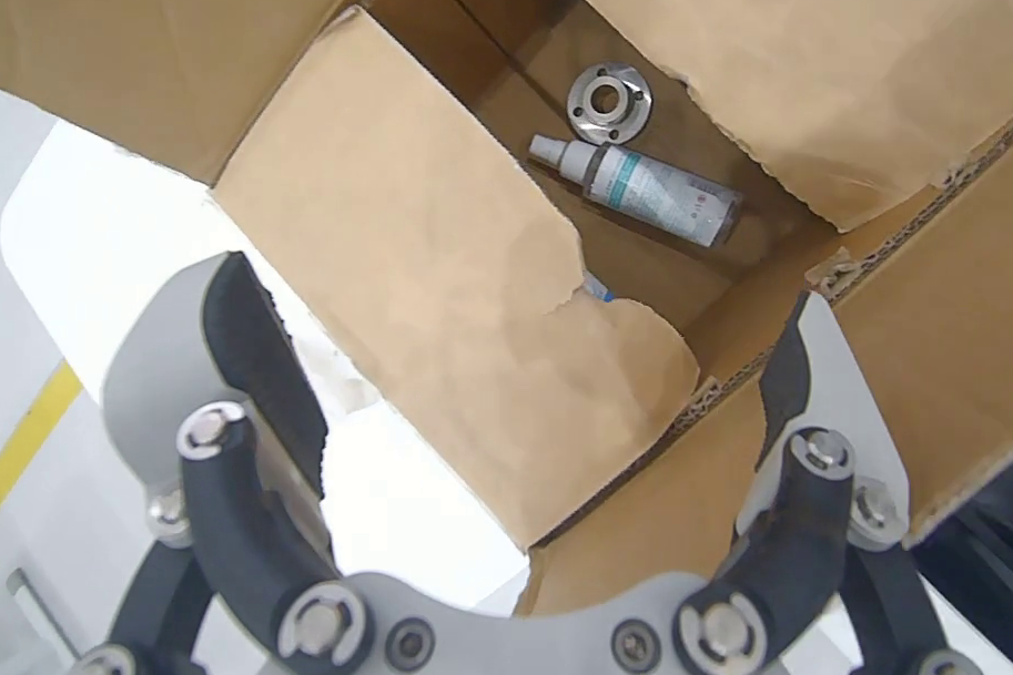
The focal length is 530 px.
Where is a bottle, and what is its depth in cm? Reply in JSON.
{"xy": [642, 187], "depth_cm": 33.0}
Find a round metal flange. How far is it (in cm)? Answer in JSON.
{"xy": [608, 102], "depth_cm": 36.6}
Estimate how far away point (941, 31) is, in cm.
18.5
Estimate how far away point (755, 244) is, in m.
0.347
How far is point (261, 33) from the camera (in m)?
0.232
